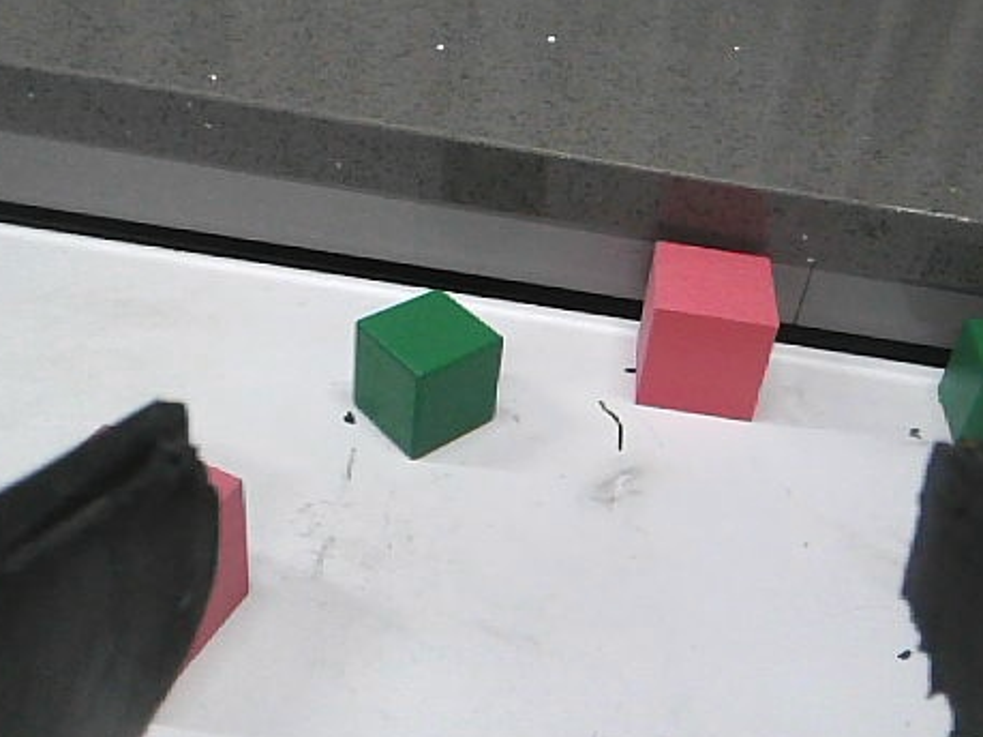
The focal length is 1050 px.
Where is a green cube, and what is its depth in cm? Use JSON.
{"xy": [425, 382], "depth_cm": 44.5}
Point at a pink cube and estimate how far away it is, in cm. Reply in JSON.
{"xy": [709, 318], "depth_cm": 48.6}
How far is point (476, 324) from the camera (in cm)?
47.4
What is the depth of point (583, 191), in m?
0.54
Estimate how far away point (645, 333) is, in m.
0.51
